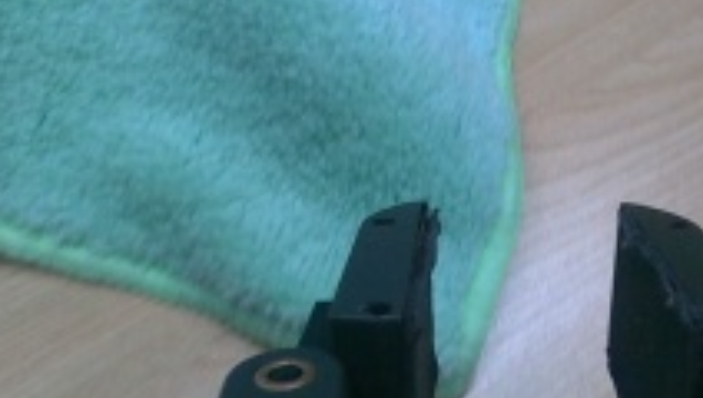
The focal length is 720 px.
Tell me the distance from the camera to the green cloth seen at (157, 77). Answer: The green cloth seen at (157, 77) sits about 17.0 centimeters away.
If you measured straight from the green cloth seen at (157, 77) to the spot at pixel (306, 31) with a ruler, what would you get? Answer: Roughly 3.5 centimeters.
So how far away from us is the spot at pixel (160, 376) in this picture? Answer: Maybe 15.3 centimeters.
